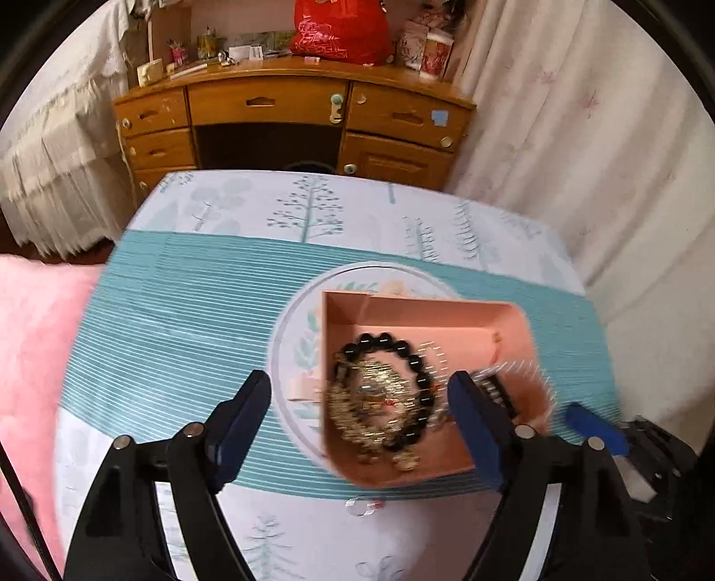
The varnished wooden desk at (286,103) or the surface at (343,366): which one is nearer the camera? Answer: The surface at (343,366) is in front.
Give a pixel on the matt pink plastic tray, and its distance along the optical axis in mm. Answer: (429,313), 222mm
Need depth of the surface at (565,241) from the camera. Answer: Estimated at 379mm.
